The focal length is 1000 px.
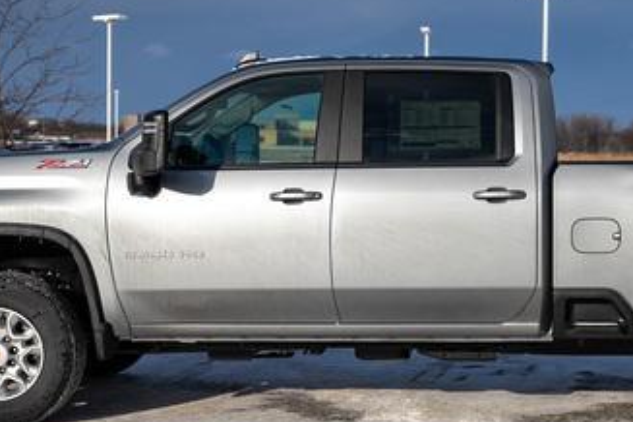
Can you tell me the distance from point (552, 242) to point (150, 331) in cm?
226

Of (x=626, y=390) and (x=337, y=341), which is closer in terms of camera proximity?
(x=337, y=341)

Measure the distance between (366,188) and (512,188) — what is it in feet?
2.52

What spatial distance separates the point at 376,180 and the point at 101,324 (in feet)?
5.64

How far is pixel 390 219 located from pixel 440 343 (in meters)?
0.75

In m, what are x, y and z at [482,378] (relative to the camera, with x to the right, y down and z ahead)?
(1.14, 1.15, 6.81)

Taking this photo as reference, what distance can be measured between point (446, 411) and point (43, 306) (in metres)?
2.36

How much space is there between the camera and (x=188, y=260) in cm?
548

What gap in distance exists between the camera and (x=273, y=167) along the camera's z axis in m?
5.48

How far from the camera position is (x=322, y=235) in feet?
17.6

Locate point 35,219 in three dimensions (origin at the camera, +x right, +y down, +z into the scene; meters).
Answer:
(-1.51, 0.05, 5.60)

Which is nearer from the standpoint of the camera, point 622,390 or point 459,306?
point 459,306

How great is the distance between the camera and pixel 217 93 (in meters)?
5.63

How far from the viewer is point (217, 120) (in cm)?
564

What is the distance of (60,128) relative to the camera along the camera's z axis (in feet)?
57.2

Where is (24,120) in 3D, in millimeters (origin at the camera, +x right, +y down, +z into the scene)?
(-4534, -1396, 16259)

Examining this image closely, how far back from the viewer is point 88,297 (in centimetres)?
561

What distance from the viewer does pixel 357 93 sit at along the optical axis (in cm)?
555

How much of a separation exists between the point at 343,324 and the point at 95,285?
53.8 inches

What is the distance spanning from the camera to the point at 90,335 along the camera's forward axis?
6.02 meters

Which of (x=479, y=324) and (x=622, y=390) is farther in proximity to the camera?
(x=622, y=390)
